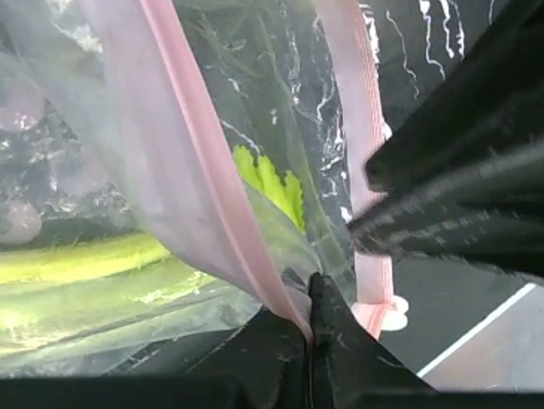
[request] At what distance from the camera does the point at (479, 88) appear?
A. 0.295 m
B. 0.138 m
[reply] B. 0.138 m
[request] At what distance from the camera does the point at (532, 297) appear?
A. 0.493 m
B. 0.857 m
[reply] A. 0.493 m
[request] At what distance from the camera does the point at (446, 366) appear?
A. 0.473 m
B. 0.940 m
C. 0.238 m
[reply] A. 0.473 m
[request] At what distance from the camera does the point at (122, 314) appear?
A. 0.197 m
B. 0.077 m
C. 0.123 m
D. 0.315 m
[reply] D. 0.315 m
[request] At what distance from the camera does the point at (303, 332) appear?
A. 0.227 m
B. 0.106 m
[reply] B. 0.106 m
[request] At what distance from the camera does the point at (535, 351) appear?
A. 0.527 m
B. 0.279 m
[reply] A. 0.527 m
